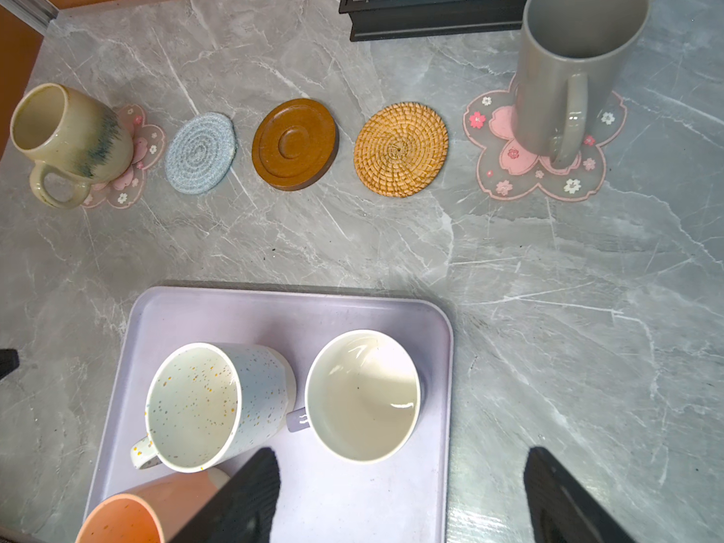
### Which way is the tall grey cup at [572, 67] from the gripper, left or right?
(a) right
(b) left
(a) right

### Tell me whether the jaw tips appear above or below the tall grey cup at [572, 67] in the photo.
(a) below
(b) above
(a) below

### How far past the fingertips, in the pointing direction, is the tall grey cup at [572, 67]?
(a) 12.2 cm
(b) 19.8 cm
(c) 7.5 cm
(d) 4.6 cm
(b) 19.8 cm

